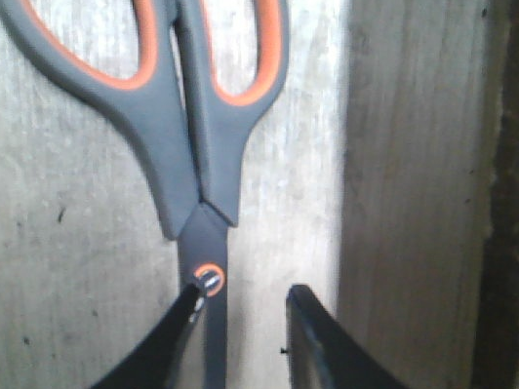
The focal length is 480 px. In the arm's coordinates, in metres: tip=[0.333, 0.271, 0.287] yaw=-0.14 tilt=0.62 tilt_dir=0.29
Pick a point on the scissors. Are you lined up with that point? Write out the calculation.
Scissors: at (186, 111)
Going straight down, the gripper lands at: (181, 274)
Offset right in the image ≈ 0.003 m
Offset up in the image ≈ 0.053 m
Image right, in the arm's axes = (cos(yaw), sin(yaw)) = (cos(-0.14), sin(-0.14)) = (0.990, -0.140)
Image up, in the arm's axes = (-sin(yaw), cos(yaw)) = (0.140, 0.990)
Move = offset right × image right + offset up × image up = 0.003 × (0.990, -0.140) + 0.053 × (0.140, 0.990) = (0.010, 0.052) m
Goal = tip + move = (0.333, 0.271) + (0.010, 0.052) = (0.343, 0.323) m
Length of the move = √(0.010² + 0.052²) = 0.053 m
Lined up (within 0.02 m)? 0.053 ≥ 0.02, so no
